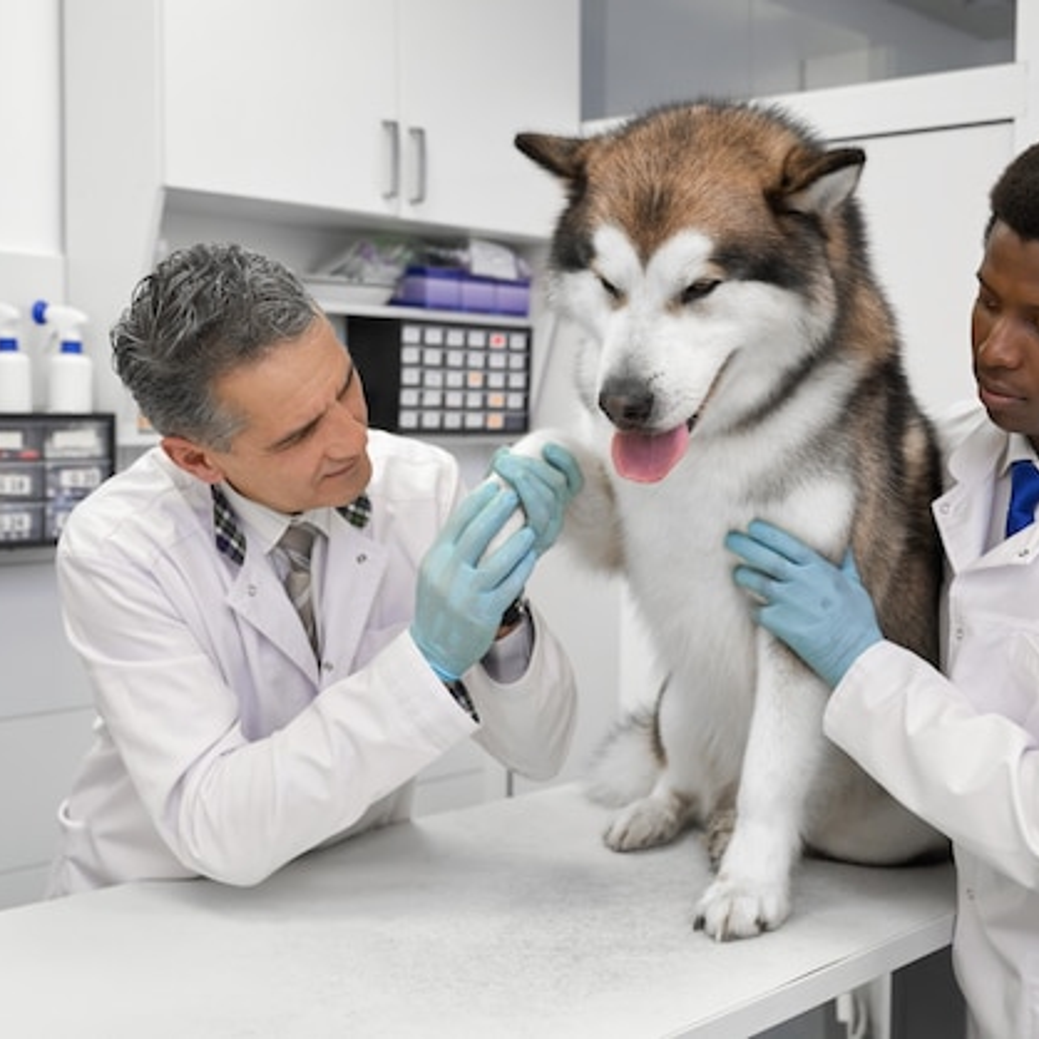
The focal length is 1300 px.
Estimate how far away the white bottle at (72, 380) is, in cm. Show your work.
Edges: (70, 338), (70, 413)
True size ~ 14.9 cm
Apparent size = 413 - 338 = 75 px
Distance = focal length * true size / apparent size = 1300 * 14.9 / 75 = 258.3 cm
